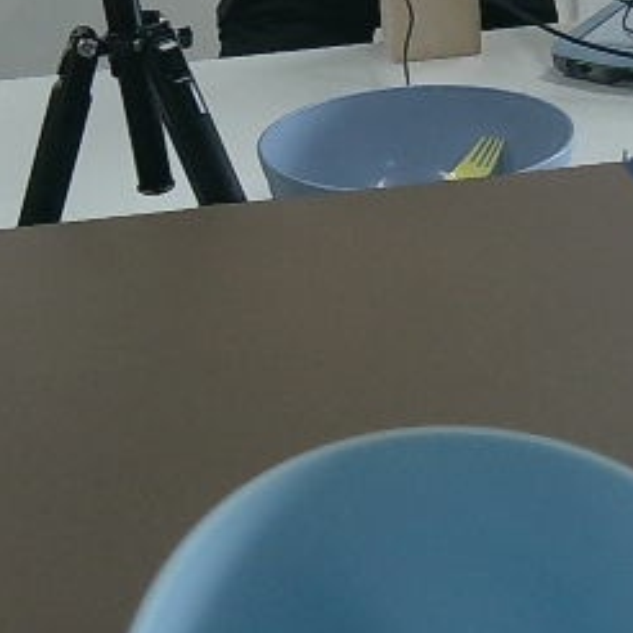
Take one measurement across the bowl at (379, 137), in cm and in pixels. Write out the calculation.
Actual size ≈ 19.5 cm
Edge pixels: (258, 150), (570, 119)
Size in pixels = √((570 - 258)² + (150 - 119)²) = 314 px
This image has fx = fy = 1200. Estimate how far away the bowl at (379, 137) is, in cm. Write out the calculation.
Depth = focal length · actual size / size in pixels = 1200 · 19.5 / 314 = 74.5 cm
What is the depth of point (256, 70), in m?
1.233
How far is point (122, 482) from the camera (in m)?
0.412
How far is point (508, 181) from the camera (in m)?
0.635
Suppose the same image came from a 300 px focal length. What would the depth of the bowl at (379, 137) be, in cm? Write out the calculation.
Depth = focal length · actual size / size in pixels = 300 · 19.5 / 314 = 18.6 cm
